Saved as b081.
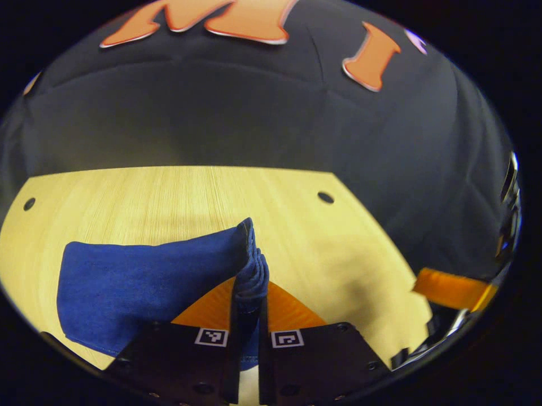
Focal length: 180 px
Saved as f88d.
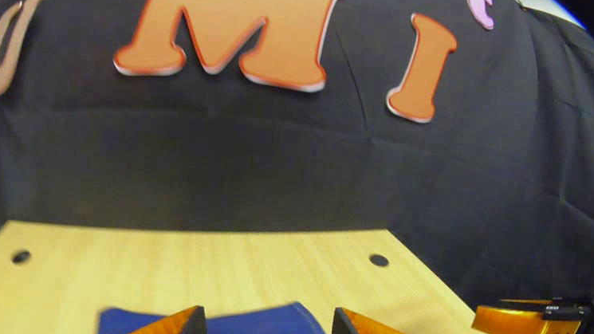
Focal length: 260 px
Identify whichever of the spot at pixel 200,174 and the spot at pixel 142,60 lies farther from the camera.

The spot at pixel 200,174.

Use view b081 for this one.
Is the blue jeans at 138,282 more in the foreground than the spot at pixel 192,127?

Yes.

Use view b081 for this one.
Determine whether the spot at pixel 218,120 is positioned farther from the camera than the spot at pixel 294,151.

No.

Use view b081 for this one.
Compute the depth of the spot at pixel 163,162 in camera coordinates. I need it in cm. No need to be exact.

32 centimeters.

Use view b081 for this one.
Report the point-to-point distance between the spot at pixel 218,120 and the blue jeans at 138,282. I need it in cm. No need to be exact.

31 centimeters.

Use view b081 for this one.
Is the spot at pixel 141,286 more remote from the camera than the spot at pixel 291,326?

Yes.

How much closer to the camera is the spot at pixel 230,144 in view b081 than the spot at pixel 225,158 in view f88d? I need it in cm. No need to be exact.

10 centimeters.

